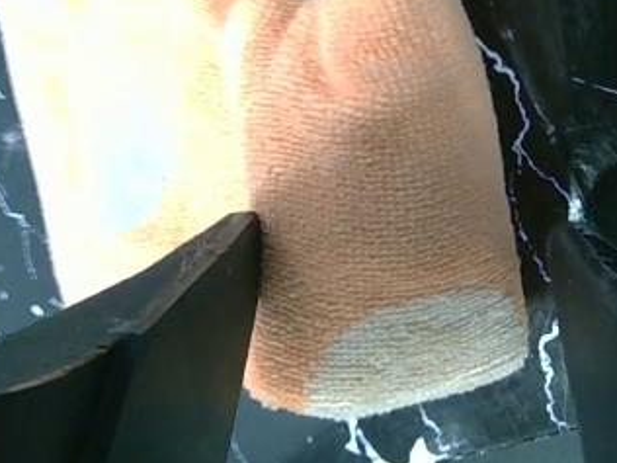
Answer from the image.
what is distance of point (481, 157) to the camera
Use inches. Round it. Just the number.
5

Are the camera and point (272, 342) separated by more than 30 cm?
no

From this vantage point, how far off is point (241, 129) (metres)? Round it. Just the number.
0.15

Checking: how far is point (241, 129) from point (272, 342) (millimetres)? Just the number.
42

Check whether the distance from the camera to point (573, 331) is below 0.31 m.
yes

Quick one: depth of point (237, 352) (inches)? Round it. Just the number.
6

